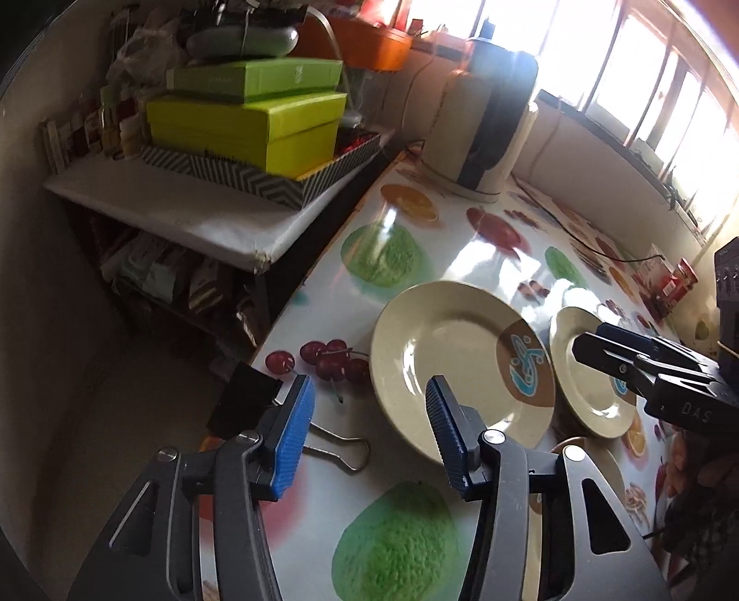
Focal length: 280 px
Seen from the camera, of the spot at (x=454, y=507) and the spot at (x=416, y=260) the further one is the spot at (x=416, y=260).
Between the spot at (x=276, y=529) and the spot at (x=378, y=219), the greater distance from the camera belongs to the spot at (x=378, y=219).
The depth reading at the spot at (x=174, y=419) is 62.0cm.
